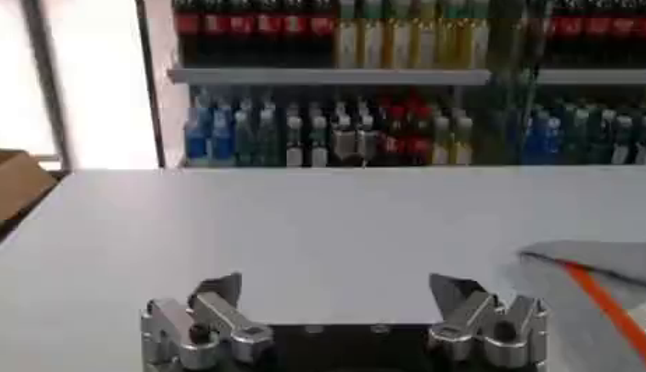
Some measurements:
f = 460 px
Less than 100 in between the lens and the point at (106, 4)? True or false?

true

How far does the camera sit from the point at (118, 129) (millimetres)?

approximately 1964 mm

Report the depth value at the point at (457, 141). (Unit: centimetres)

approximately 138.7 cm

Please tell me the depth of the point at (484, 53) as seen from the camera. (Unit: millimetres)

approximately 1272 mm

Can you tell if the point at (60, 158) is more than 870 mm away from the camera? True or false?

true

